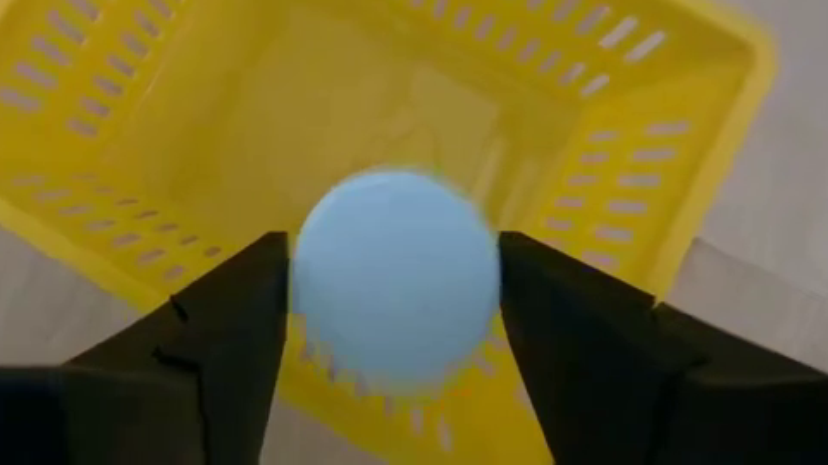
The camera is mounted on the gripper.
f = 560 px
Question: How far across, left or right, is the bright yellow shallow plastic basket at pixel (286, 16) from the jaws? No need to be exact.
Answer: Approximately 3 cm left.

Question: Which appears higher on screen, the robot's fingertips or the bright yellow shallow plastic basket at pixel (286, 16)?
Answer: The bright yellow shallow plastic basket at pixel (286, 16) is higher in the frame.

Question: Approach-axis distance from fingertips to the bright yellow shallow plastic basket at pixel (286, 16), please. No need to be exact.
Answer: Around 9 cm forward.

